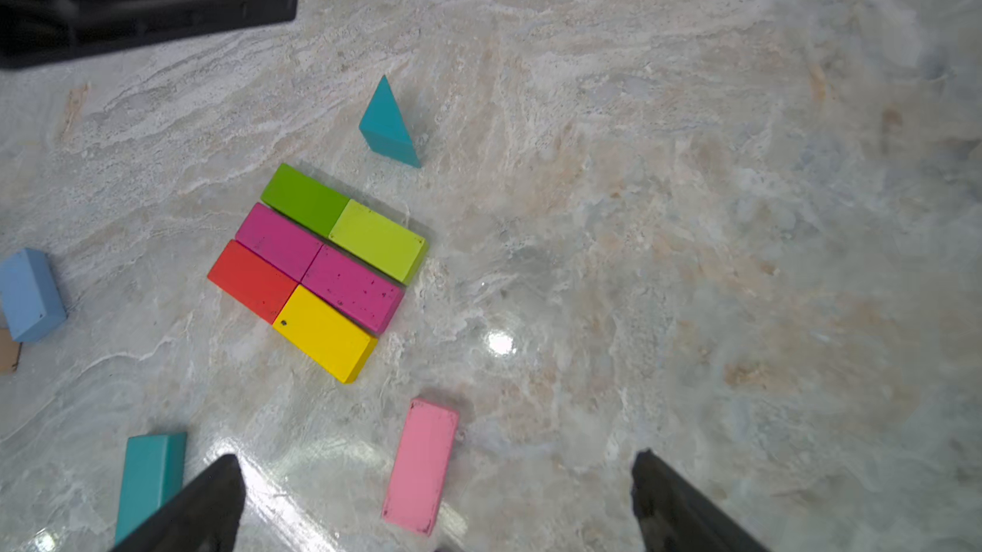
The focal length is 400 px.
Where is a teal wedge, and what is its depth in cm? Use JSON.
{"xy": [387, 131], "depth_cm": 26.7}
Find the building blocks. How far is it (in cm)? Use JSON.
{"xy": [318, 269], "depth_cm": 26.1}
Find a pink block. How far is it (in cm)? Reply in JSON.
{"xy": [420, 467], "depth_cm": 22.2}
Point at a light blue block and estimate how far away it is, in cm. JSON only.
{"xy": [30, 293], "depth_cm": 28.4}
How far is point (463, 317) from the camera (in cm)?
25.7
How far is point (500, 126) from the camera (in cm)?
29.0
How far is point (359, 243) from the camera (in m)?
0.263
